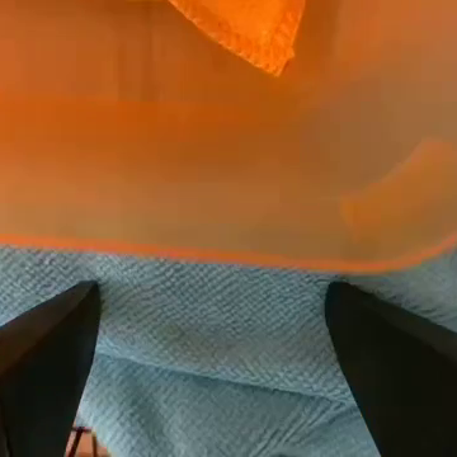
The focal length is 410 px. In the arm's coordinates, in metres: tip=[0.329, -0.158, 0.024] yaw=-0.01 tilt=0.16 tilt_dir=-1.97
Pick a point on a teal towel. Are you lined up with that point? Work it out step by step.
Teal towel: at (203, 317)
Going straight down, the gripper lands at: (218, 303)
Gap right in the picture ≈ -0.004 m
Gap up in the picture ≈ -0.004 m
Picture right, in the arm's axes = (cos(yaw), sin(yaw)) = (cos(-0.01), sin(-0.01)) = (1.000, -0.010)
Picture up, in the arm's axes = (-sin(yaw), cos(yaw)) = (0.010, 1.000)
Move = gap right × picture right + gap up × picture up = -0.004 × (1.000, -0.010) + (-0.004) × (0.010, 1.000) = (-0.004, -0.004) m
Target = tip + move = (0.329, -0.158) + (-0.004, -0.004) = (0.325, -0.162) m
Length of the move = √((-0.004)² + (-0.004)²) = 0.006 m
Lined up (within 0.02 m)? 0.006 < 0.02, so yes
